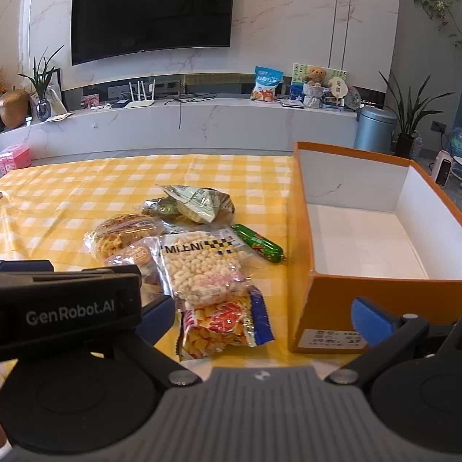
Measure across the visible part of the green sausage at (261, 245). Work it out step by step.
Actual size ≈ 9.0 cm
Edge pixels: (231, 228), (284, 259)
Size in the image = √((284 − 231)² + (259 − 228)²) = 61 px
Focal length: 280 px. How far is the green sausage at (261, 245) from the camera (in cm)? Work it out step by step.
Depth = focal length × actual size / size in the image = 280 × 9.0 / 61 = 41.3 cm
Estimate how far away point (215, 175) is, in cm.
56.9
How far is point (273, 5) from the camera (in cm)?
144.7
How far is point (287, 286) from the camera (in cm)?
34.8
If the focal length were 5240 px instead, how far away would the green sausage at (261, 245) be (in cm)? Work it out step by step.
Depth = focal length × actual size / size in the image = 5240 × 9.0 / 61 = 773.1 cm
